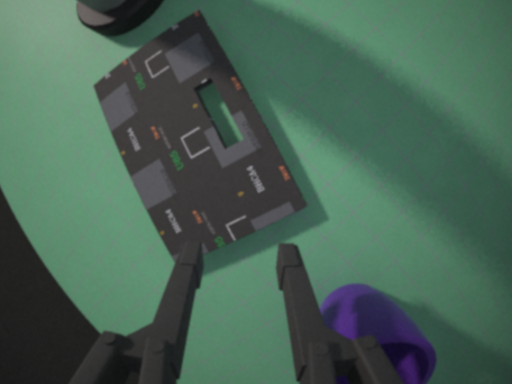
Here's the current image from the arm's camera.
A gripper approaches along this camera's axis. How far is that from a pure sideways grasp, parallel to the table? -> Approximately 79 degrees.
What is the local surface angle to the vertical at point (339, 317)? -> Approximately 6 degrees.
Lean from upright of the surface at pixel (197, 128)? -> Approximately 90 degrees.
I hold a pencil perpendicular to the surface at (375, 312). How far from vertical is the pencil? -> Approximately 86 degrees.
